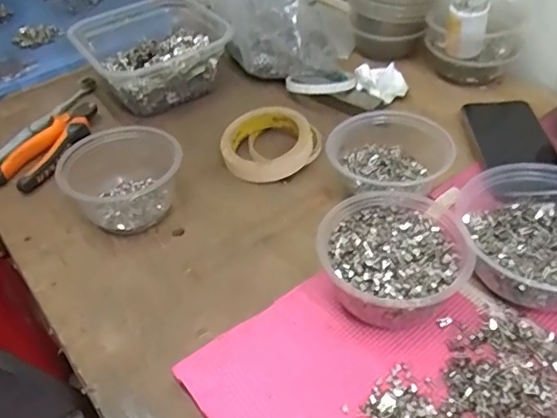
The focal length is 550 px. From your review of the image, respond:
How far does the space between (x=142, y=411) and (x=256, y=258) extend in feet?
0.547

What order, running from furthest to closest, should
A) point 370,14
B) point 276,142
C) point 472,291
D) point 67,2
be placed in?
1. point 67,2
2. point 370,14
3. point 276,142
4. point 472,291

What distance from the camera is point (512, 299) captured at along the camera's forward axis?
1.412 ft

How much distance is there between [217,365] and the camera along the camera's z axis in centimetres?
41.6

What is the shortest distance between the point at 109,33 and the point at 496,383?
618 millimetres

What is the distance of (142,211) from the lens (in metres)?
0.538

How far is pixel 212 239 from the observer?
53.1 cm

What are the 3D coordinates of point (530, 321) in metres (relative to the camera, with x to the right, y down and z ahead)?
(0.194, 0.086, 0.424)

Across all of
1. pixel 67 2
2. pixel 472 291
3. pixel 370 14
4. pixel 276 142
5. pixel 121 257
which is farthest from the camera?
pixel 67 2

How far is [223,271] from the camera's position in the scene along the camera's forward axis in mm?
499

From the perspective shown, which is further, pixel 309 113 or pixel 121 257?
pixel 309 113

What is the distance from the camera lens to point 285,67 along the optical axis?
2.277 ft

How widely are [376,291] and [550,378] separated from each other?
137 millimetres

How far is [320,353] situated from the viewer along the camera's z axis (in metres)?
0.422

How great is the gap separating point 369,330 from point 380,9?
17.02 inches

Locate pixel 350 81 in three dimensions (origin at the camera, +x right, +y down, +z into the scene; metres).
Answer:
(0.088, -0.155, 0.669)

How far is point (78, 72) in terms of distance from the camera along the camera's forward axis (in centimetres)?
75.3

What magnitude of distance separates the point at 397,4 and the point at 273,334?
45.2cm

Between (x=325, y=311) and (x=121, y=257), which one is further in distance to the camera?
(x=121, y=257)

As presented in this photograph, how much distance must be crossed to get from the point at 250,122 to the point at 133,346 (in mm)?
283

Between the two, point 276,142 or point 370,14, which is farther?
point 370,14

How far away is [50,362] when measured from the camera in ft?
3.971

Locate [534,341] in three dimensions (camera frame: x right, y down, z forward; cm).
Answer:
(19.2, 9.9, 41.2)
